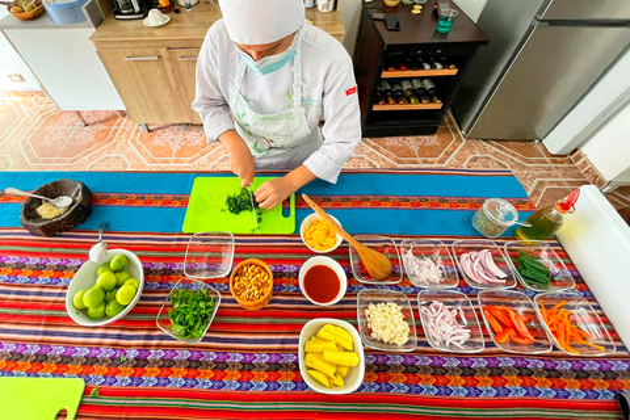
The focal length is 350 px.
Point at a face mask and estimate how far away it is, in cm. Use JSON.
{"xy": [268, 61], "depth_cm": 81.5}
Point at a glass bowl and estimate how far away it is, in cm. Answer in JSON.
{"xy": [580, 320], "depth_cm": 84.9}
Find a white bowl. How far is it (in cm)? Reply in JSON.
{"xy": [91, 280], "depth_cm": 84.4}
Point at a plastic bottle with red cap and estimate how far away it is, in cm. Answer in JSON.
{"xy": [547, 219], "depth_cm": 91.0}
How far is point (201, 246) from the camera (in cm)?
92.2
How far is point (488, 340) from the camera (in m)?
0.821
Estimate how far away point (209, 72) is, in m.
0.971
